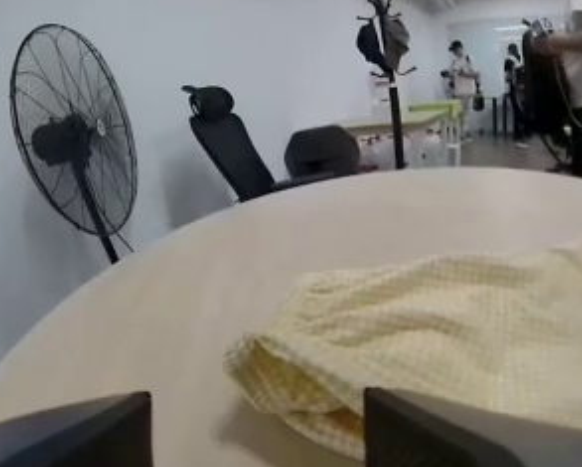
[request] Tell me the depth offset from the point at [88, 372] to the office chair at [225, 144]. Report lengths in centimetres. Reply in plain English.
[reply] It's 104 cm deeper.
[request] how about the coat stand at [384, 14], is it farther than 58 cm from the camera
[reply] Yes
[request] what depth is the point at [223, 279] at
Report lengths in centimetres. Reply in plain English.
[reply] I'd estimate 34 cm.
[request] Estimate depth: the black standing fan at [70, 144]. Report lengths in centimetres. Reply in plain English.
[reply] About 85 cm from the camera.
[request] How much is the distance from the point at [346, 112] to the coat stand at [384, 14]? Report lengths in centimetres. Reply in plain English.
[reply] Best guess: 153 cm.
[request] Work out how far the point at [346, 112] is from the camera's viewpoint. Report lengths in centimetres. Reply in plain English.
[reply] It's roughly 284 cm from the lens.
